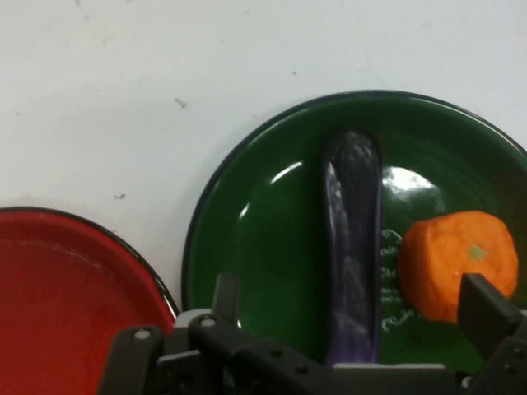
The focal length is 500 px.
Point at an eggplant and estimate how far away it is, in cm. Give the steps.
Location: (352, 158)
Edges: (330, 249), (379, 248)
Apparent size = √((379 − 330)² + (249 − 248)²) = 49 px
True size ≈ 2.7 cm
Distance from the camera = focal length × true size / apparent size = 500 × 2.7 / 49 = 27.6 cm
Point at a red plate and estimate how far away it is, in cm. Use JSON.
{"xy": [76, 285], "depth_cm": 31.6}
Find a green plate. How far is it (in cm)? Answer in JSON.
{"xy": [258, 226], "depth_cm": 31.7}
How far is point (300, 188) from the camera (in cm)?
32.2
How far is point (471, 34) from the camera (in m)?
0.340
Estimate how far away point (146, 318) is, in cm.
30.1
